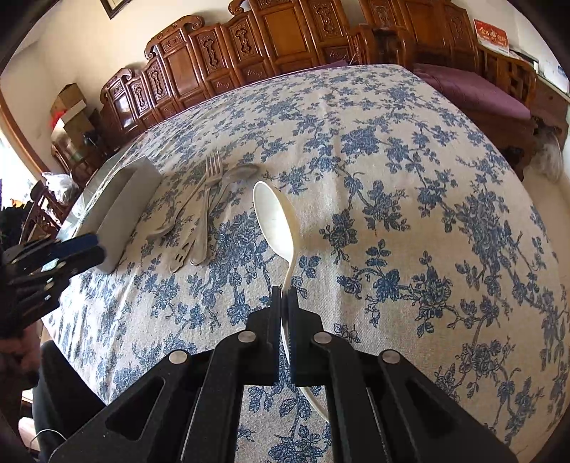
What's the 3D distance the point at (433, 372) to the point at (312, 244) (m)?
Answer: 0.134 m
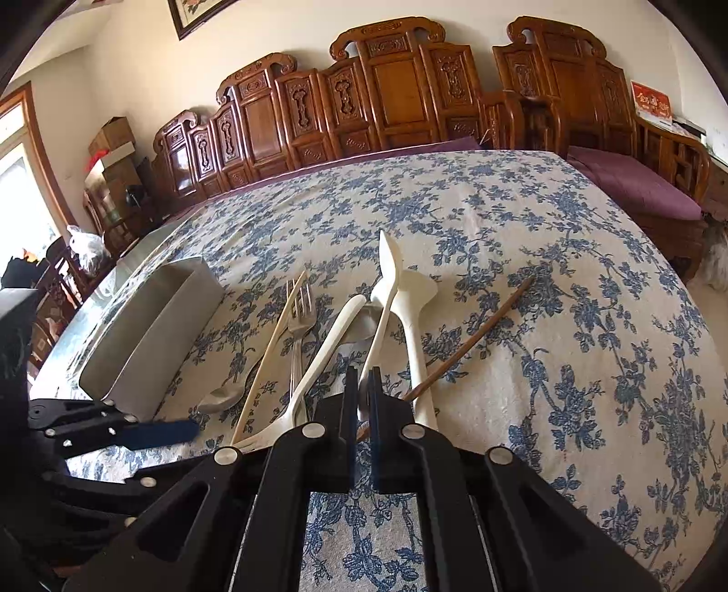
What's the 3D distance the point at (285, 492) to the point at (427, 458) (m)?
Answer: 0.039 m
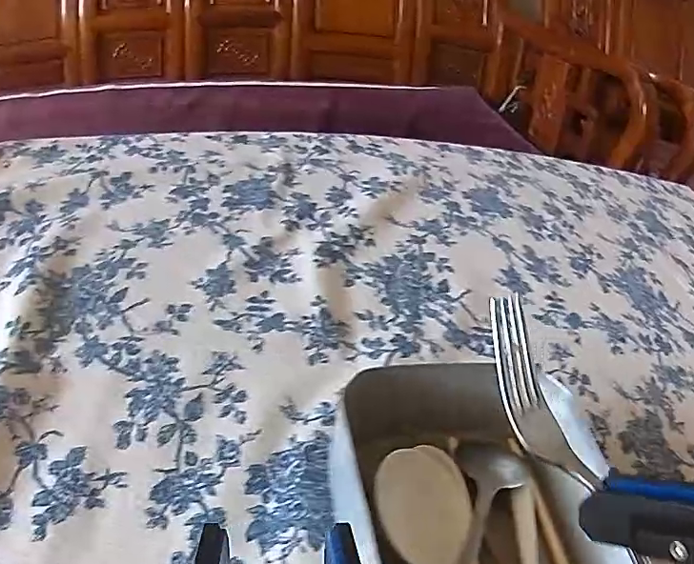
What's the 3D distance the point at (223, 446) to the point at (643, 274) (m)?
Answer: 0.436 m
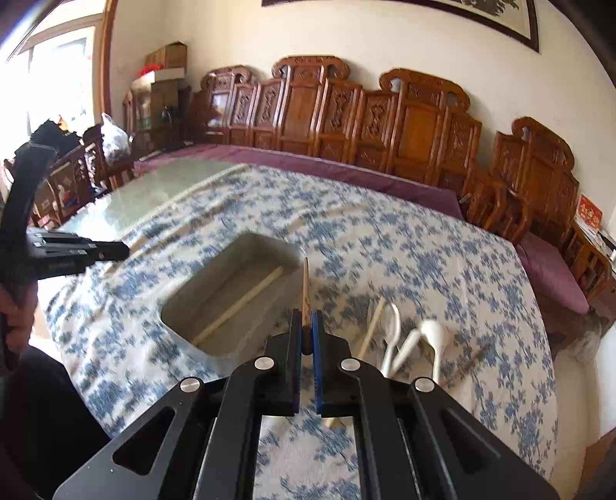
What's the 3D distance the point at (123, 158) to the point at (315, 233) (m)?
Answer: 1.787 m
